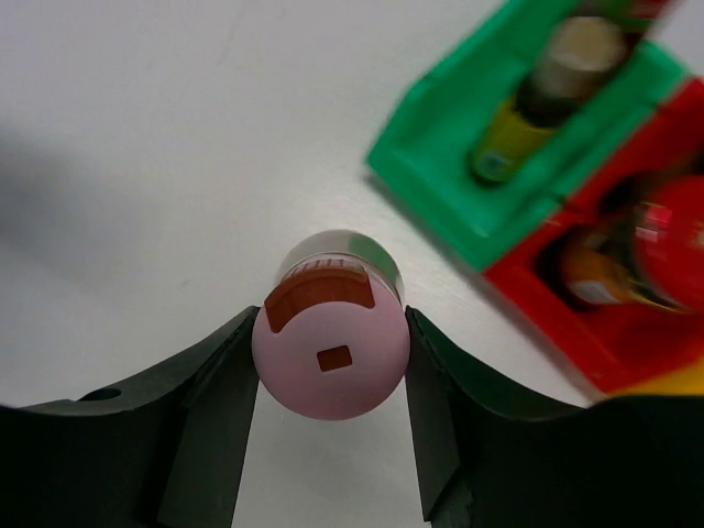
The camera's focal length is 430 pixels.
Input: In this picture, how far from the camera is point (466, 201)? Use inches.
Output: roughly 13.5 inches
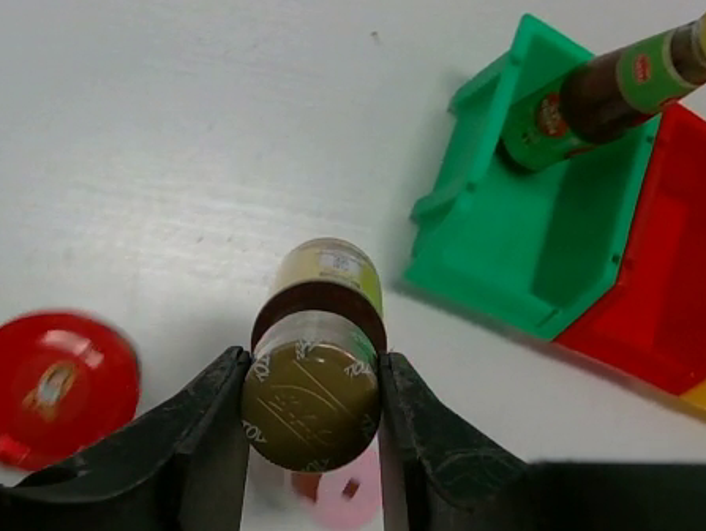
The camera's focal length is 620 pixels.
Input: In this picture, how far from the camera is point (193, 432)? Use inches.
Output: roughly 3.6 inches
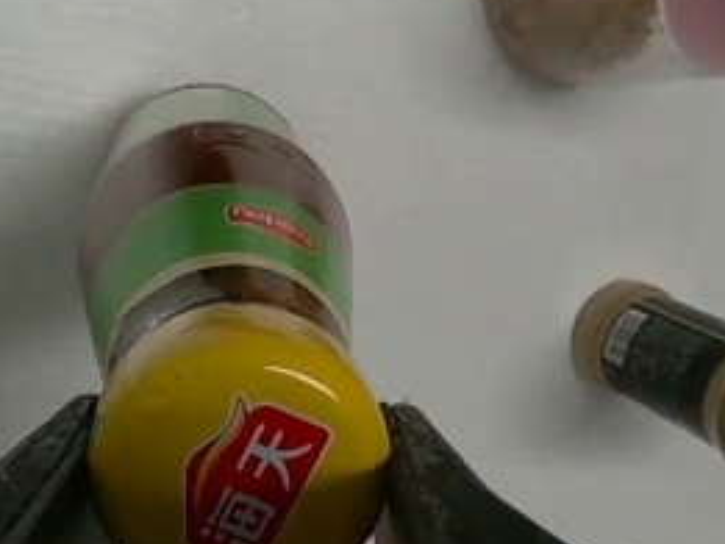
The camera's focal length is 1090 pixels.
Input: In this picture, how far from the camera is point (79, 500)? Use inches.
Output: roughly 4.5 inches
